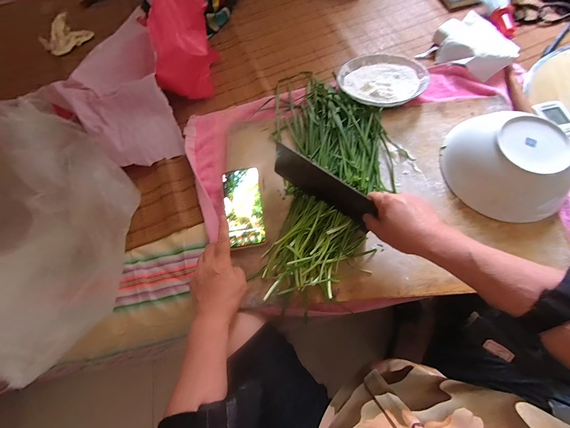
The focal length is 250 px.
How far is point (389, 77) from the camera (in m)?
0.504
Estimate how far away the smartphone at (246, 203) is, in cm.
46.0
